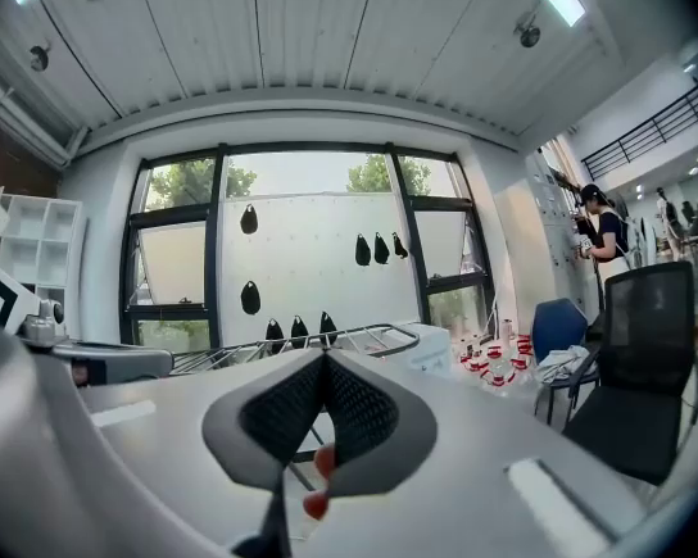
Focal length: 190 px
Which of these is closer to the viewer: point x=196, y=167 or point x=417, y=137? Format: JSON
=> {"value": "point x=196, y=167"}
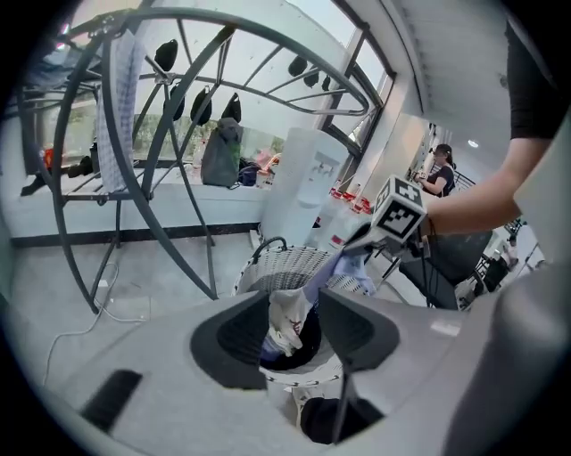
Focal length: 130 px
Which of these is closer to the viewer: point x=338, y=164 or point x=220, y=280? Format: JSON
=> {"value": "point x=220, y=280"}
